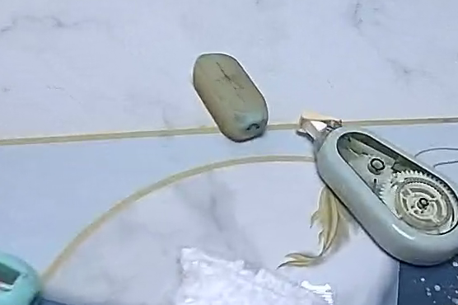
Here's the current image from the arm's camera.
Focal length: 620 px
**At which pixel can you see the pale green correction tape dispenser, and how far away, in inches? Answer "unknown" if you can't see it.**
x=396, y=195, 11 inches

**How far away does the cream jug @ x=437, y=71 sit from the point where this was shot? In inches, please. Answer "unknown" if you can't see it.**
unknown

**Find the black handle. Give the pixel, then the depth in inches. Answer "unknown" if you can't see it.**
unknown

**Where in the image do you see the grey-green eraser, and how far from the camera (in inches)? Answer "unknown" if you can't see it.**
x=229, y=95, 12 inches

